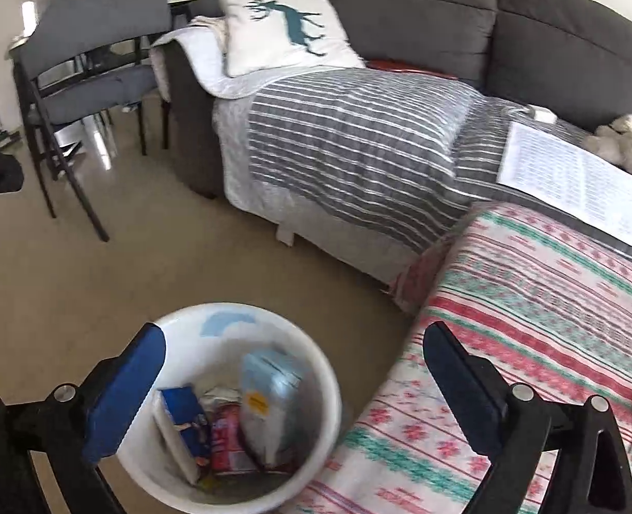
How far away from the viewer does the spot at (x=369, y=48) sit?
81.2 cm
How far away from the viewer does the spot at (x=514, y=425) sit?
5.7 cm
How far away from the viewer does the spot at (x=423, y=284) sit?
48.0 cm
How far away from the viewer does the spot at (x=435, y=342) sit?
10.2 cm
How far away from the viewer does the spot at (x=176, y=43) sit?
58.7 cm
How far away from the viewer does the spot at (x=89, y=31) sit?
46.9 cm
